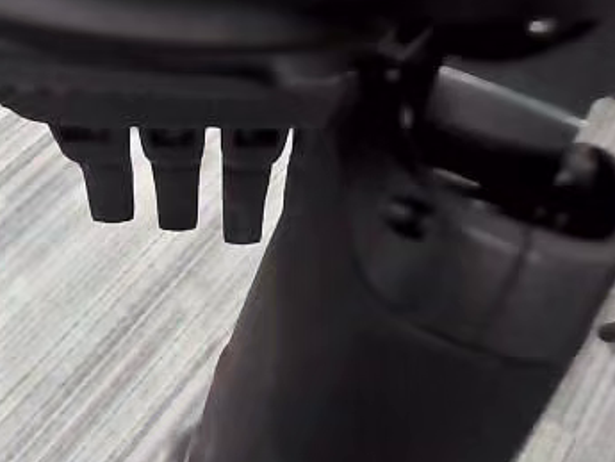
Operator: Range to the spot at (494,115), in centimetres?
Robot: 5.5 cm
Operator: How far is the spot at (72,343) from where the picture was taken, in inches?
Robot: 23.6 in
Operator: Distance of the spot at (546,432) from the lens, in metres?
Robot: 0.735 m
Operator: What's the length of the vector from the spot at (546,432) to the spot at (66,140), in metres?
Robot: 0.776 m
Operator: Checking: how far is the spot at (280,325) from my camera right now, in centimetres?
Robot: 7.2 cm
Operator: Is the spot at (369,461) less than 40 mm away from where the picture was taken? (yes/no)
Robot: no
